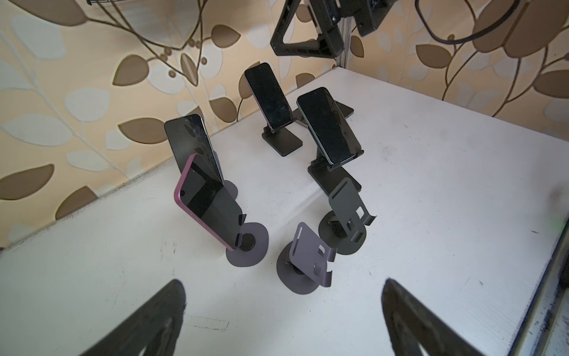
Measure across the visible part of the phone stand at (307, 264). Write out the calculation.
True span ≈ 9.4 cm
Edges: (291, 291), (323, 241)
Apparent span = sqrt((323 - 291)^2 + (291 - 241)^2) = 59 px
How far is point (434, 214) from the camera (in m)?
0.374
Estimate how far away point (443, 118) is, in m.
0.540
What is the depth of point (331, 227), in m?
0.380
